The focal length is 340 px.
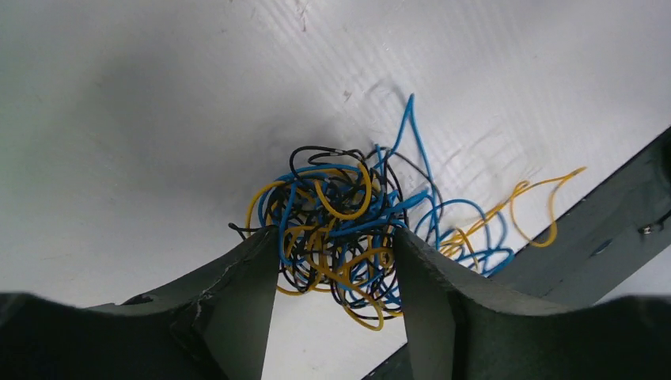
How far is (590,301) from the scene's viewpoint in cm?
30.9

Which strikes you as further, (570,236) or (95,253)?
(570,236)

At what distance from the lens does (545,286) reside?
27.4 centimetres

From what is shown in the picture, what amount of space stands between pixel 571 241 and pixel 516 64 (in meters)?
0.158

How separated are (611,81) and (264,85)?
19.6cm

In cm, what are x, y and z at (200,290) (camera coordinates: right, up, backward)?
(-3.2, -2.2, -7.9)

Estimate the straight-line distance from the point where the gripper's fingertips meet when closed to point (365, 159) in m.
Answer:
0.042

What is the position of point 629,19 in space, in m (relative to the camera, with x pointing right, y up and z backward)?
(0.153, 0.092, -0.179)

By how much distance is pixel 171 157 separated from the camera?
0.142 m

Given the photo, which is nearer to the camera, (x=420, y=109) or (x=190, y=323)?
(x=190, y=323)

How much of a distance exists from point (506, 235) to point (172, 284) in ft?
0.692

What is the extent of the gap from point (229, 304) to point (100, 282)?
0.368ft

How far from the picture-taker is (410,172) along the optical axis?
0.182 metres

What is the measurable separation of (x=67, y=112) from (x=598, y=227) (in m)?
0.332

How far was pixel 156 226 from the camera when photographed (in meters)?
0.153

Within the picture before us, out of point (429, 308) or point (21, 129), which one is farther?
point (21, 129)

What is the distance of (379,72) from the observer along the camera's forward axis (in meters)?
0.152

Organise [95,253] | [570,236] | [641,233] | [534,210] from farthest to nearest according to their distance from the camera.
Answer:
[641,233], [570,236], [534,210], [95,253]

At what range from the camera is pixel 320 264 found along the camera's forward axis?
15.1cm

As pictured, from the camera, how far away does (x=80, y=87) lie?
0.121m

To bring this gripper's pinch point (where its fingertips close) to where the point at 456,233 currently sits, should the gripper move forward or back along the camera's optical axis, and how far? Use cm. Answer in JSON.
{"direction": "forward", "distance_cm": 6.5}

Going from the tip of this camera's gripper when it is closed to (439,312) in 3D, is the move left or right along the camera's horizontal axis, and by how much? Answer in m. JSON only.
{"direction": "right", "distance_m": 0.026}

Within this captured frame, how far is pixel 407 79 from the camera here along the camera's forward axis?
0.516 feet

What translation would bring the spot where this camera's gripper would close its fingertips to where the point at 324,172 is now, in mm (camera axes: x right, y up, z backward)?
(-5, 28, -1)

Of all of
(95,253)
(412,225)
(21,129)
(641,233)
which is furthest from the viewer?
(641,233)

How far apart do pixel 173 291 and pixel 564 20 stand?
205 millimetres

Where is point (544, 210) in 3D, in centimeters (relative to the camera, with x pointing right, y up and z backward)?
(13.8, -1.1, -23.0)
